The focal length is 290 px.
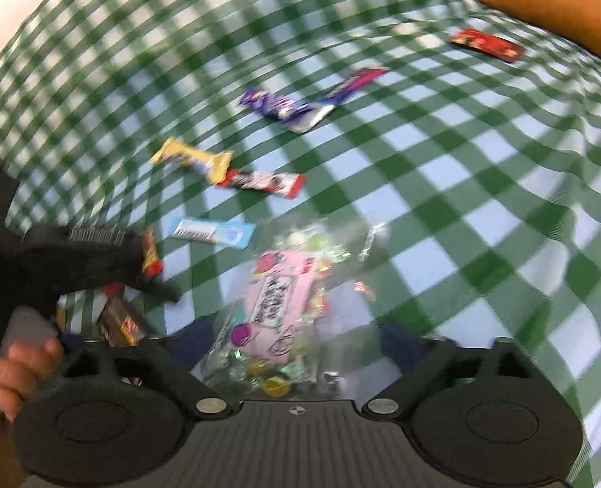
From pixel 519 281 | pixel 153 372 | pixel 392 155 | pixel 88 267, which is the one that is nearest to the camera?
pixel 153 372

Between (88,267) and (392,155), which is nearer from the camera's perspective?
(88,267)

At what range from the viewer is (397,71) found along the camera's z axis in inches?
10.11

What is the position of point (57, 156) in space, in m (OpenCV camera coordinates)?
(-0.453, -0.169, 0.384)

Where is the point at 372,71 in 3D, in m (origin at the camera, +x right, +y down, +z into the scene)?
(0.079, -0.190, 0.273)

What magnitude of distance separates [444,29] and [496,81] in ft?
0.599

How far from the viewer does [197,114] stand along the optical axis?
376 mm

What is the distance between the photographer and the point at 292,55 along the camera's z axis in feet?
1.232

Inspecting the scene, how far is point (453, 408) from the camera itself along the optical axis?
5.0 centimetres

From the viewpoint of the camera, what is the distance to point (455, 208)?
0.147 metres

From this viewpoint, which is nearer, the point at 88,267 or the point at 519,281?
the point at 519,281

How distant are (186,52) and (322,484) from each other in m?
0.515

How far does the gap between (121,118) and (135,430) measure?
20.15 inches

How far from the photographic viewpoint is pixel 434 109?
0.662 feet

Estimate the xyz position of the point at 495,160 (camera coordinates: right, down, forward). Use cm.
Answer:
(12.5, -5.5, 15.1)

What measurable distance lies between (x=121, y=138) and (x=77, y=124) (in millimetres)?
98

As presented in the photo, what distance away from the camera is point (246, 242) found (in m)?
0.196

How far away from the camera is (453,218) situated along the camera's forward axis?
0.143m

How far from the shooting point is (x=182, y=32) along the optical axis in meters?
0.344

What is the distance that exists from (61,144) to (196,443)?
579mm

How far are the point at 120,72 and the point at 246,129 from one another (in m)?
0.294

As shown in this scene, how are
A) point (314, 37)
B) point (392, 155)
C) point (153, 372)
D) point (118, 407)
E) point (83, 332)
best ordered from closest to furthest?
point (118, 407)
point (153, 372)
point (392, 155)
point (83, 332)
point (314, 37)
